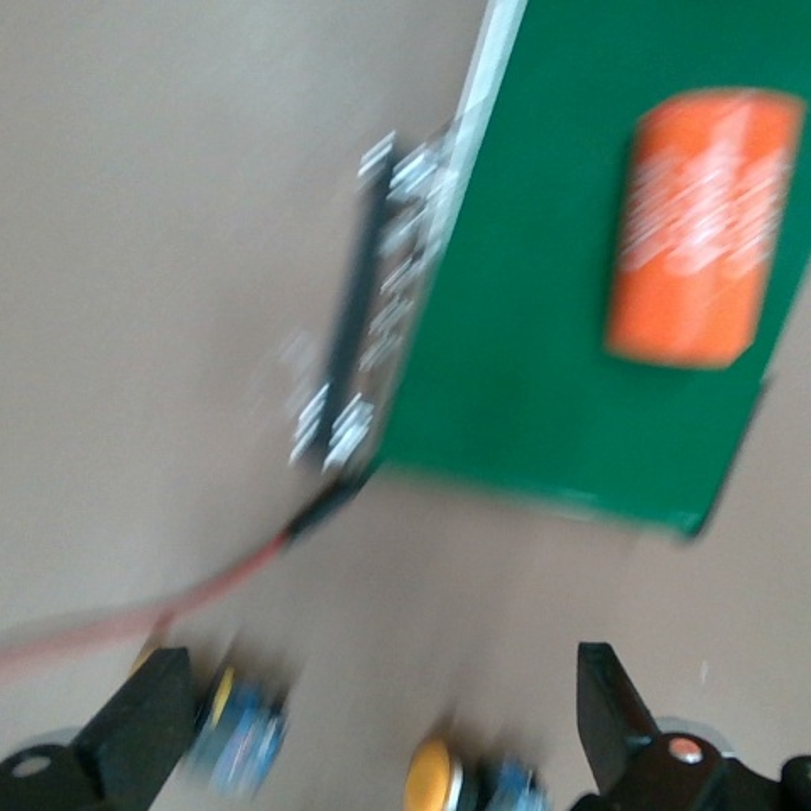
What's the sideways correction so the jaws line up with the orange printed cylinder? Spell it out.
Answer:
Right: one hundred seven millimetres.
how far do I still have to push forward to be even with the orange printed cylinder
Spell it out.
Answer:
Sixty-eight millimetres.
up/down in my cam frame to face the orange printed cylinder
Answer:
Up.
